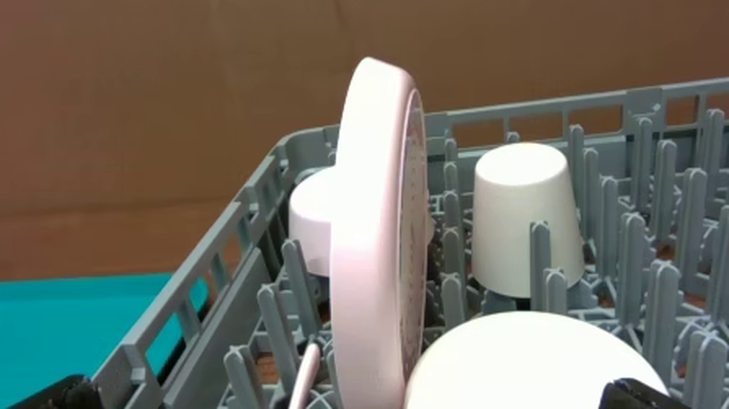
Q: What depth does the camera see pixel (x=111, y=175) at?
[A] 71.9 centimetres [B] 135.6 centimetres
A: A
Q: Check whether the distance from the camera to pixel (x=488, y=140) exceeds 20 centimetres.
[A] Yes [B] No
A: A
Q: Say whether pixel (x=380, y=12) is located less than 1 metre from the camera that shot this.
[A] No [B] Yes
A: B
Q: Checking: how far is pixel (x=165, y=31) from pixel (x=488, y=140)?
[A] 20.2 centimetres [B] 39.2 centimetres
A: B
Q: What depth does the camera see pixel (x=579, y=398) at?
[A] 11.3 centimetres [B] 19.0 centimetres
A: B
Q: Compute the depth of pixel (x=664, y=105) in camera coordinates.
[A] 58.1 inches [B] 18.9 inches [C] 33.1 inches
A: B
